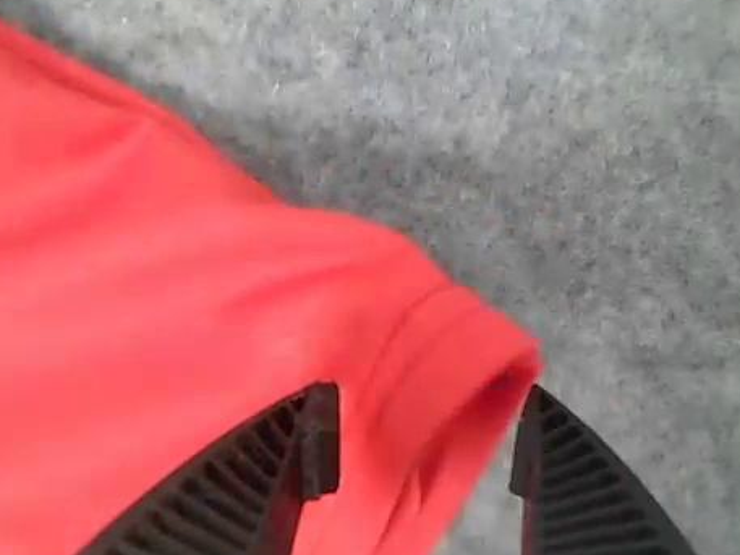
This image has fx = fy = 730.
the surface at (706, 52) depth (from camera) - 16.6 centimeters.
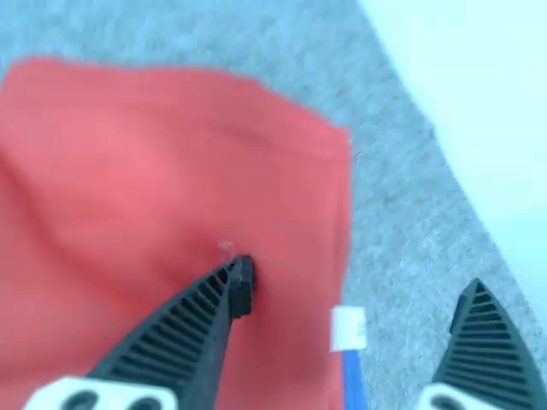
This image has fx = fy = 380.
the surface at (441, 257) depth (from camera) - 31.6 centimeters.
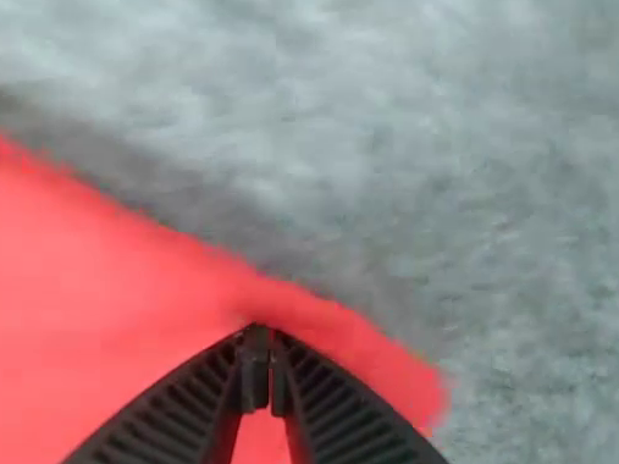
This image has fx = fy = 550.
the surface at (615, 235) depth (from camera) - 14.0 centimeters.
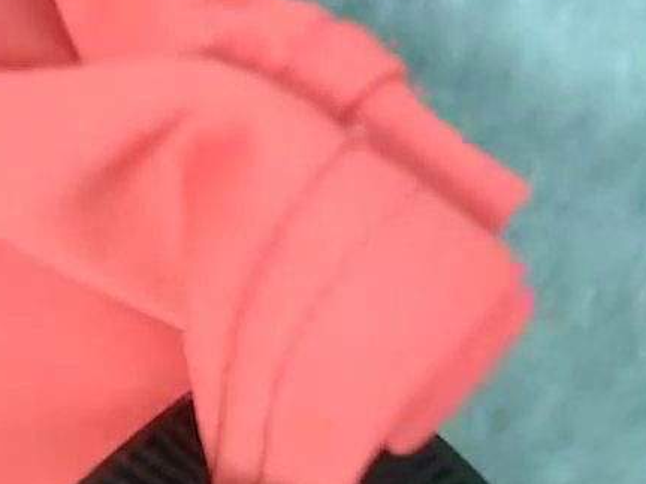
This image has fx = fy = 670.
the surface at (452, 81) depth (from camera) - 12.7 centimeters.
